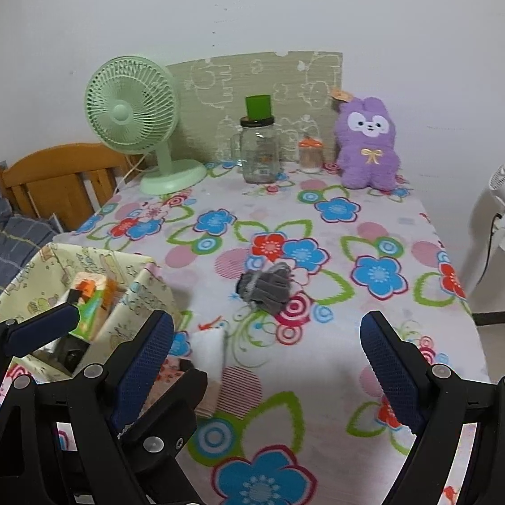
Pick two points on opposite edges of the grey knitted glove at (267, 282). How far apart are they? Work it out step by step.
Actual span ≈ 6.0 cm
Edge pixels: (245, 271), (290, 295)
Span in the image = sqrt((290 - 245)^2 + (295 - 271)^2) = 51 px
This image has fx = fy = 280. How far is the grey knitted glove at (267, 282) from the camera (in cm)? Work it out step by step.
Distance = focal length * actual span / span in the image = 280 * 6.0 / 51 = 32.9 cm
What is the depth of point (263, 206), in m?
0.515
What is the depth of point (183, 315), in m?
0.322
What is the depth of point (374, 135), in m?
0.517
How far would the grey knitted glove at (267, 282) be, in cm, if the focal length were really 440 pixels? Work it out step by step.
Distance = focal length * actual span / span in the image = 440 * 6.0 / 51 = 51.8 cm
